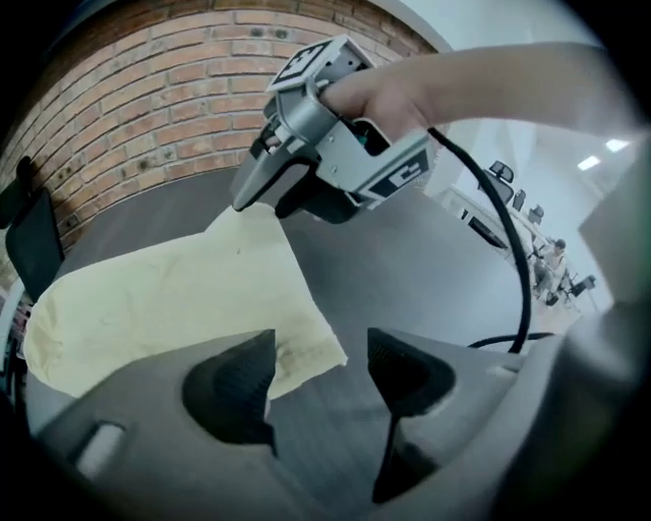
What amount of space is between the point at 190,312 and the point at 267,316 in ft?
0.270

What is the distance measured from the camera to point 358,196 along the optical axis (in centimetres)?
13.6

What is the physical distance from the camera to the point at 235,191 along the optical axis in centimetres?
12.5

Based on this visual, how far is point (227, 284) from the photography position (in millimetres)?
150

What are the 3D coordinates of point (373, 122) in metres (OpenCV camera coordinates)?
(0.032, -0.089, 0.080)

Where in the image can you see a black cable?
(520,256)

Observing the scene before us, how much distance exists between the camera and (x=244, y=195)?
12.5cm

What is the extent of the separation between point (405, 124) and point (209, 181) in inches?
19.12

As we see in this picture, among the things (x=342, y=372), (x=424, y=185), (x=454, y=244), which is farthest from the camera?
(x=424, y=185)

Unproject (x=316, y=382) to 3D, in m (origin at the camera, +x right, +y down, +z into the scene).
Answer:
(-0.007, 0.102, 0.104)

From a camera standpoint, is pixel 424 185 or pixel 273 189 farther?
pixel 424 185

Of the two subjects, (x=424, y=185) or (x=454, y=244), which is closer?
(x=454, y=244)

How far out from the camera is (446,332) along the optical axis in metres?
0.138

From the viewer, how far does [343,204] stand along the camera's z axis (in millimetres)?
145

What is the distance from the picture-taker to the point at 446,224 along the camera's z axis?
0.327m

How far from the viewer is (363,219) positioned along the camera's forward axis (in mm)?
277

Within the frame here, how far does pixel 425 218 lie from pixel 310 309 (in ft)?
1.134

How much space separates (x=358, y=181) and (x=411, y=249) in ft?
0.640
